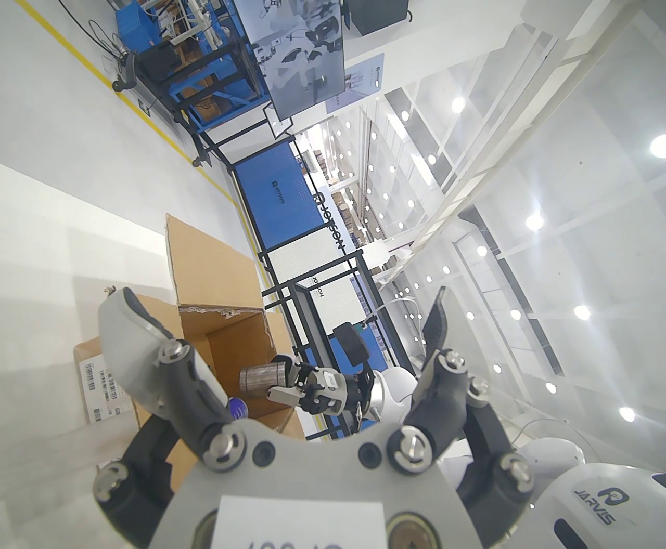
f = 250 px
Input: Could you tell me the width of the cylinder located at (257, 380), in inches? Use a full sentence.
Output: The true width of the cylinder located at (257, 380) is 1.7 in.
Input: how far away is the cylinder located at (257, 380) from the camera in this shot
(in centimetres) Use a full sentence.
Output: From where the picture was taken, the cylinder located at (257, 380) is about 37.2 cm away.
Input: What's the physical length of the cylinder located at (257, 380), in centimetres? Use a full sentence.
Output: The estimate for the length of the cylinder located at (257, 380) is 7.0 cm.
